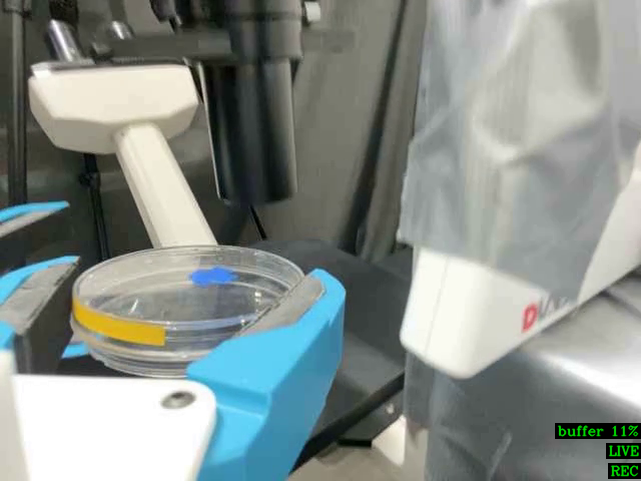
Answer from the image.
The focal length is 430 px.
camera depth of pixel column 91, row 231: 792 mm
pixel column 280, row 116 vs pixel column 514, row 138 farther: pixel column 280, row 116
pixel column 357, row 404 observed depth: 208 mm
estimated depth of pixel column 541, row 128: 85 mm
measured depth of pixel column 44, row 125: 368 mm
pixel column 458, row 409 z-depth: 126 mm
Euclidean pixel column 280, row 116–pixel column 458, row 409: 160 mm
